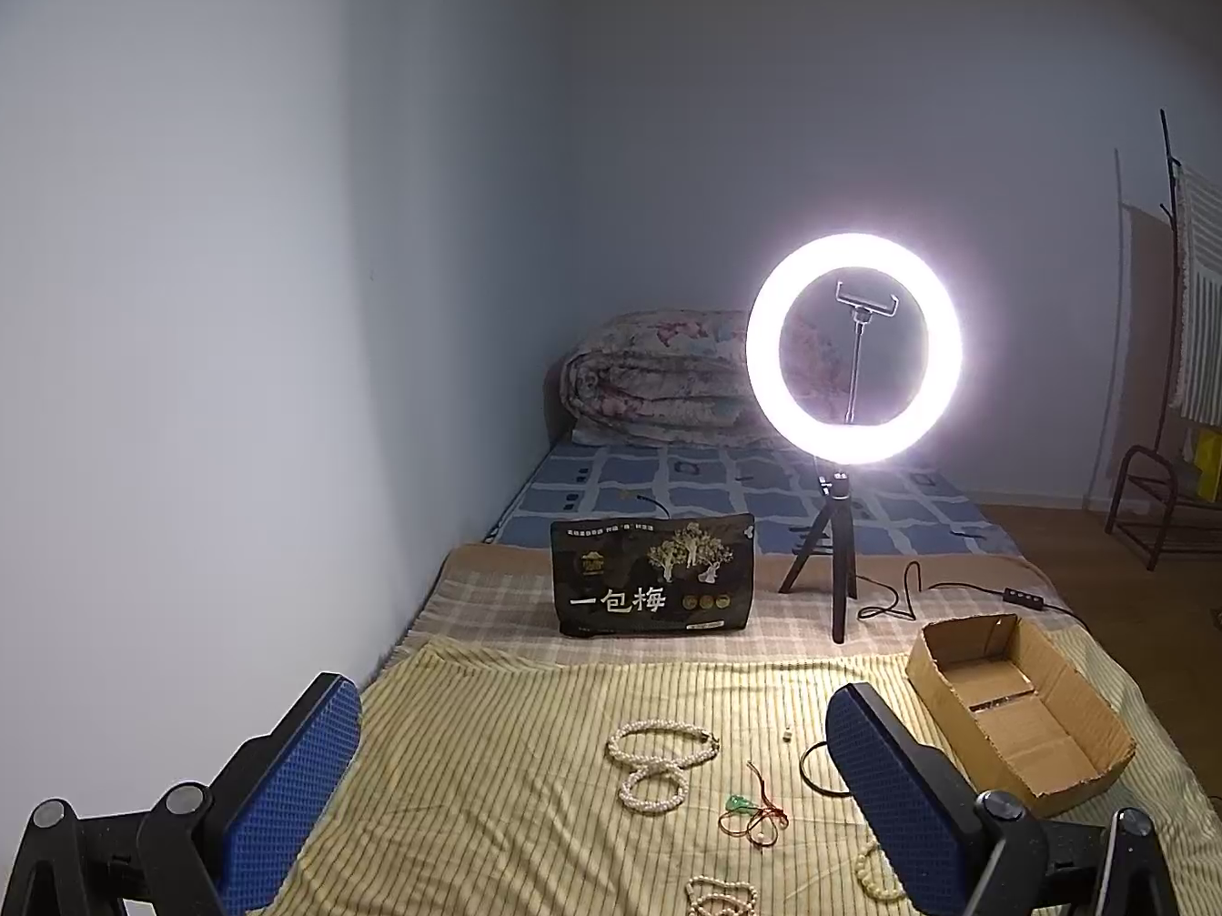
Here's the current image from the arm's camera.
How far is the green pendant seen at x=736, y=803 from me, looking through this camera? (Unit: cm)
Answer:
43.2 centimetres
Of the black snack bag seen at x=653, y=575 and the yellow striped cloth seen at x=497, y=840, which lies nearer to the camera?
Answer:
The yellow striped cloth
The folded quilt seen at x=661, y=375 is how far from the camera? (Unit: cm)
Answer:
134.7 centimetres
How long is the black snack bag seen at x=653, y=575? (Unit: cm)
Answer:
23.9 centimetres
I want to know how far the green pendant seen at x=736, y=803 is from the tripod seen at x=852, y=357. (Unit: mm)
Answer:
479 millimetres
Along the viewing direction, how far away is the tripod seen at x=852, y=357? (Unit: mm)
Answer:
561 millimetres
